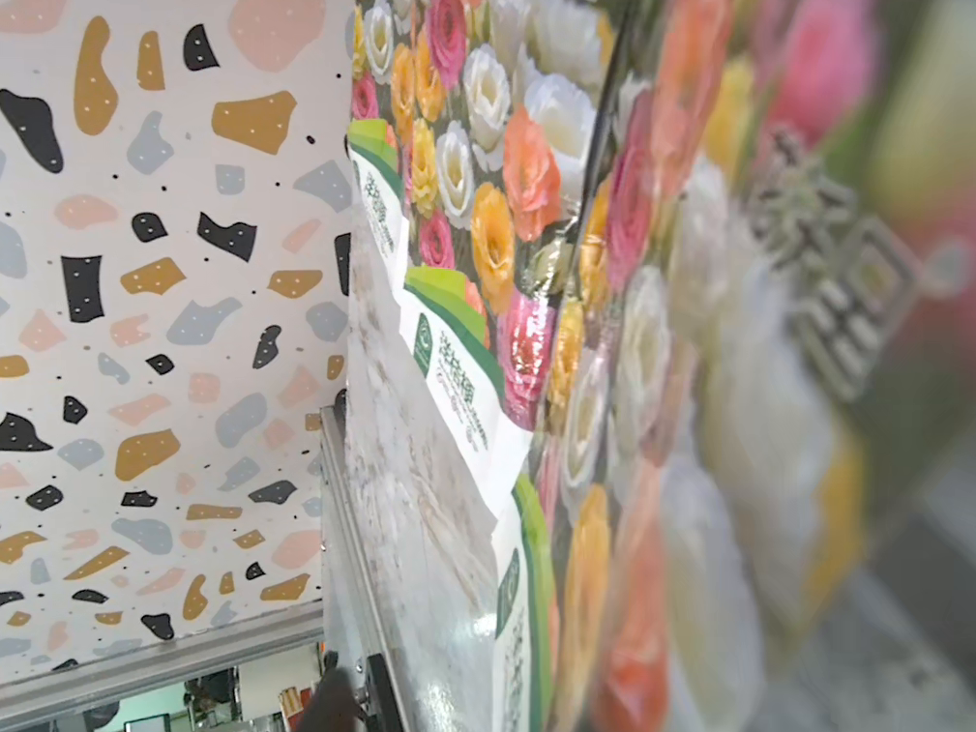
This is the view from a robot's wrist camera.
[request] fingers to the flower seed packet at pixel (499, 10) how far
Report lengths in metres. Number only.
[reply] 0.151
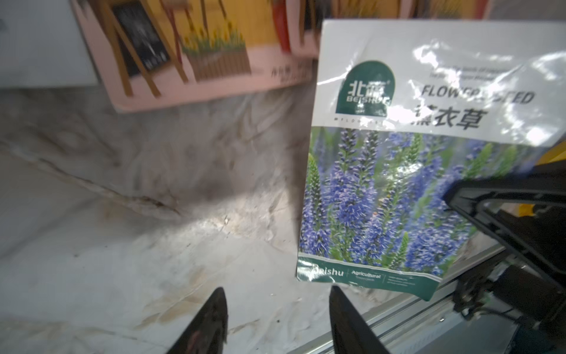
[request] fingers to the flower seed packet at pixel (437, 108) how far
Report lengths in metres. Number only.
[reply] 0.111
